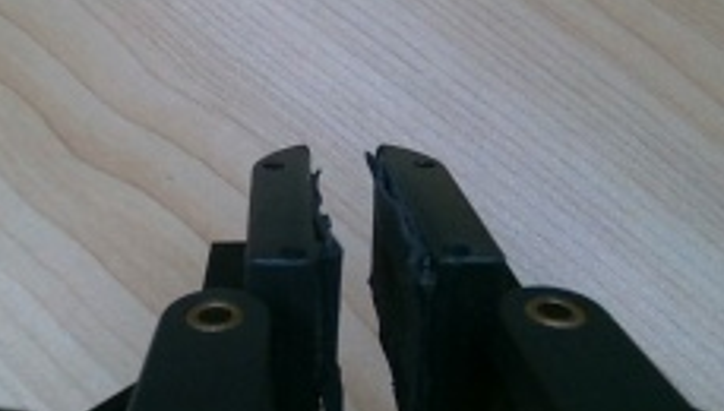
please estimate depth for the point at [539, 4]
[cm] 17.7 centimeters
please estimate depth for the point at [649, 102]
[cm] 17.2 centimeters
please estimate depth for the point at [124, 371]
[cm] 14.3 centimeters
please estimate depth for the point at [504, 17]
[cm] 17.5 centimeters
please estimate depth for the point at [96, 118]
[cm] 15.8 centimeters
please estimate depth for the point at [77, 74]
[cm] 16.1 centimeters
